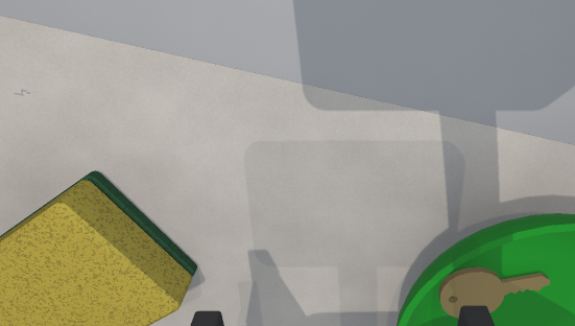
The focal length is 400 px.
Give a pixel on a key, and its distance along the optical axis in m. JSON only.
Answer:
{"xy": [483, 288], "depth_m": 0.165}

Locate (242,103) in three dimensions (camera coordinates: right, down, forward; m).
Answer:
(-0.016, -0.021, 0.148)

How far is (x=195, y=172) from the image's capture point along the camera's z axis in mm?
163

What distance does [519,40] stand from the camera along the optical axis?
12.6 cm

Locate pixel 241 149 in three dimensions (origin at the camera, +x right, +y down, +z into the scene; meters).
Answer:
(-0.017, -0.005, 0.157)

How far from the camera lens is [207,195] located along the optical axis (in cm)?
16.8

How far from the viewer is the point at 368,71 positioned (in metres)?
0.137

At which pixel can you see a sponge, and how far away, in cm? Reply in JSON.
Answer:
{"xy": [61, 284], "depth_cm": 16.2}

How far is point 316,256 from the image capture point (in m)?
0.177

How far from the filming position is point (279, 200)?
16.5cm

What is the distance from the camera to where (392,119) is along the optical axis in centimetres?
14.4

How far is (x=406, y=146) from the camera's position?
0.487ft
